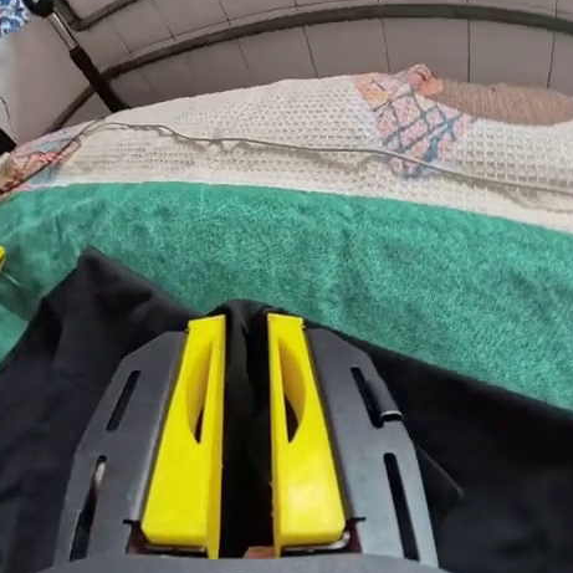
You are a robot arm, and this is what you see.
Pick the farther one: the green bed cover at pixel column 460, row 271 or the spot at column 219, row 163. spot at column 219, row 163
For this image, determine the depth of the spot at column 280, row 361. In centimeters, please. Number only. 10.0
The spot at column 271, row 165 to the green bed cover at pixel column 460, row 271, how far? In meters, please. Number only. 0.222
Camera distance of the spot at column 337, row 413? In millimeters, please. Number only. 79
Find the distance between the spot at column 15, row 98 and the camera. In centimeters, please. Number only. 90.5
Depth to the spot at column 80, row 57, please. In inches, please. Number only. 33.2
